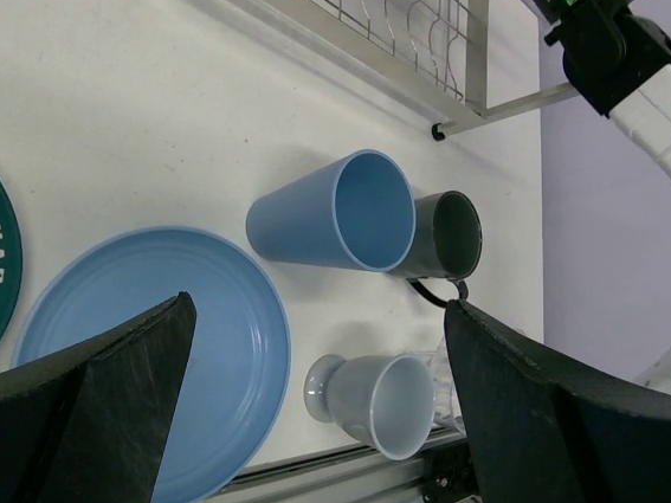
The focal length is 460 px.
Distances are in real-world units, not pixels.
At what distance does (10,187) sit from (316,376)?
289 mm

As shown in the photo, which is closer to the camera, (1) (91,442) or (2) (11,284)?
(1) (91,442)

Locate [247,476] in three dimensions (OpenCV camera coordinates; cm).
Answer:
(-7.4, 19.0, 39.0)

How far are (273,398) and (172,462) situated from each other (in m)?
0.091

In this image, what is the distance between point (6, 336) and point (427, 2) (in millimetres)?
604

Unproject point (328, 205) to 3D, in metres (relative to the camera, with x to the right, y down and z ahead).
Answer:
(-0.005, -0.030, 0.304)

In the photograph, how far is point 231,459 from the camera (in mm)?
358

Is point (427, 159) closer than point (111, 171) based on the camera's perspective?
No

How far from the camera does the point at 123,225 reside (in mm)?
334

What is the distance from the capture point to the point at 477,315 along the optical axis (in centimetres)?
12.3

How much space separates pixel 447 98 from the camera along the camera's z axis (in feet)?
1.684

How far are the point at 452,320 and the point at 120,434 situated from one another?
95 mm

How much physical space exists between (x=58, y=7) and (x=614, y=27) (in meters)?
0.399

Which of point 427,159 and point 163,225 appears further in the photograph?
point 427,159

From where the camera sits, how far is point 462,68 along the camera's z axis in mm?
664

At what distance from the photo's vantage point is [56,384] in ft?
0.261

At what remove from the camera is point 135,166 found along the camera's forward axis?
1.123 ft

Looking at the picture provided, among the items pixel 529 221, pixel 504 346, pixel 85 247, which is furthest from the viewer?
pixel 529 221

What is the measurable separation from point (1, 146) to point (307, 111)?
26.1 cm

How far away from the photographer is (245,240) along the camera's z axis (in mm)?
403

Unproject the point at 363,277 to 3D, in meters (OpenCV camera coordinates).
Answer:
(0.031, 0.028, 0.499)

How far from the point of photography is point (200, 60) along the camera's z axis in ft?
1.262

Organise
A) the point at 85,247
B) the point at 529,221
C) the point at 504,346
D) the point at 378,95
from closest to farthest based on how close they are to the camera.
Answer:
1. the point at 504,346
2. the point at 85,247
3. the point at 378,95
4. the point at 529,221
